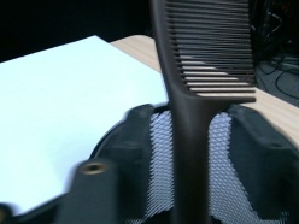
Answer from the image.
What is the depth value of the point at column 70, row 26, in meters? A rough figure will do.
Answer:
approx. 0.89 m
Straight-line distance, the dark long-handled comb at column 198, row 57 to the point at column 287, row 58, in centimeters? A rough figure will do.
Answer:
approx. 190 cm
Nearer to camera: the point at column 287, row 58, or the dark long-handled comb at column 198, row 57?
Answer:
the dark long-handled comb at column 198, row 57
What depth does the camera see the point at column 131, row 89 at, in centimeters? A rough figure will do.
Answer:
approx. 33 cm
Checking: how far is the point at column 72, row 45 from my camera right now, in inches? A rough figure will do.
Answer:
approx. 17 in
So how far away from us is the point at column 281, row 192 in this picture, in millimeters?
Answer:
approx. 74 mm
